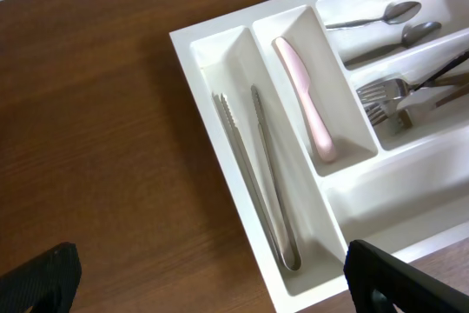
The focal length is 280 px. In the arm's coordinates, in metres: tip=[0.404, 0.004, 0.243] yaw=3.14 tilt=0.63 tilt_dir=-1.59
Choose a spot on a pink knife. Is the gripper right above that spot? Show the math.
Pink knife: at (293, 64)
Spot straight below the gripper: (210, 220)
Error right in the image ≈ 0.108 m
Error up in the image ≈ 0.201 m
Image right, in the arm's axes = (cos(yaw), sin(yaw)) = (cos(3.14), sin(3.14)) = (-1.000, 0.002)
Image up, in the arm's axes = (-sin(yaw), cos(yaw)) = (-0.002, -1.000)
Move = error right * image right + error up * image up = 0.108 * (-1.000, 0.002) + 0.201 * (-0.002, -1.000) = (-0.108, -0.201) m
Target = tip + move = (0.404, 0.004) + (-0.108, -0.201) = (0.296, -0.197) m
Length of the move = sqrt((-0.108)^2 + (-0.201)^2) = 0.228 m
Lined up (within 0.02 m)? 0.228 >= 0.02, so no
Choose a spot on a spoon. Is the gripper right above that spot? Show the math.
Spoon: at (426, 29)
Spot straight below the gripper: (210, 220)
Error right in the image ≈ 0.288 m
Error up in the image ≈ 0.252 m
Image right, in the arm's axes = (cos(yaw), sin(yaw)) = (cos(3.14), sin(3.14)) = (-1.000, 0.002)
Image up, in the arm's axes = (-sin(yaw), cos(yaw)) = (-0.002, -1.000)
Move = error right * image right + error up * image up = 0.288 * (-1.000, 0.002) + 0.252 * (-0.002, -1.000) = (-0.289, -0.251) m
Target = tip + move = (0.404, 0.004) + (-0.289, -0.251) = (0.115, -0.247) m
Length of the move = sqrt((-0.289)^2 + (-0.251)^2) = 0.383 m
Lined up (within 0.02 m)? 0.383 >= 0.02, so no
